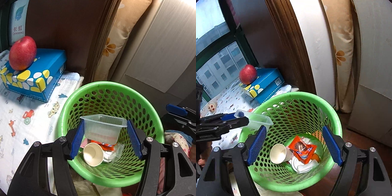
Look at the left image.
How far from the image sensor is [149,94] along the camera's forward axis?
63.8 centimetres

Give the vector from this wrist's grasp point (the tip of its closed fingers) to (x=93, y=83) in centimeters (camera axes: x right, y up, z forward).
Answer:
(-2.3, 7.4, 12.0)

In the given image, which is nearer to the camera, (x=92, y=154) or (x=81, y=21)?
(x=81, y=21)

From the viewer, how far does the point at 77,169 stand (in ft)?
0.385

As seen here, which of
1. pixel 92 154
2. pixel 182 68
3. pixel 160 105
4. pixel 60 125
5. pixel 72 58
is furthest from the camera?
pixel 160 105

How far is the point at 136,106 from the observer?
28.5 cm

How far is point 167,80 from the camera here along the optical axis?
498 millimetres

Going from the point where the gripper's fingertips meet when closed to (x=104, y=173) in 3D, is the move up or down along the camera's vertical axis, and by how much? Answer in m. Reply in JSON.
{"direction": "down", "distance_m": 0.153}

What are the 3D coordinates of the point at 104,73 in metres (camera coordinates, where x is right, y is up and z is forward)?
(0.051, 0.190, 0.705)

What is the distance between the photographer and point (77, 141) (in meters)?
0.083

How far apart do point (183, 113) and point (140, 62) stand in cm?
41.5

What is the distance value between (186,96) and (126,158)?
0.785 m

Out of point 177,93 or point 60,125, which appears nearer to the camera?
point 60,125

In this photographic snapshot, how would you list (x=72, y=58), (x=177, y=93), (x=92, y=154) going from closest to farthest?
1. (x=92, y=154)
2. (x=72, y=58)
3. (x=177, y=93)

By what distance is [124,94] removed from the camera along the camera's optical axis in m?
0.286

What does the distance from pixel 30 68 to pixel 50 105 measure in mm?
117

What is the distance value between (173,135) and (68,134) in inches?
29.58

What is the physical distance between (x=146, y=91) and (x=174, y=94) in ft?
0.911

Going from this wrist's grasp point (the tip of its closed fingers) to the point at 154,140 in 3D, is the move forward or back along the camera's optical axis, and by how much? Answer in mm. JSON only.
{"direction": "back", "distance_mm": 64}

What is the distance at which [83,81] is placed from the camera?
358mm

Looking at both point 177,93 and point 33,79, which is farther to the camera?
point 177,93

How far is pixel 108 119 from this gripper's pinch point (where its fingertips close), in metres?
0.040

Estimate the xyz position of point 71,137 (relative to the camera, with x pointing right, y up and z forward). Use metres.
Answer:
(-0.026, -0.038, 0.082)

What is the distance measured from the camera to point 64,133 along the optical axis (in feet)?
0.513

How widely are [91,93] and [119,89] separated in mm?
86

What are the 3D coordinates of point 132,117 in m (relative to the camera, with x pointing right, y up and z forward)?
(0.122, -0.070, 0.312)

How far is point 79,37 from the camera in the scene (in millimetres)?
233
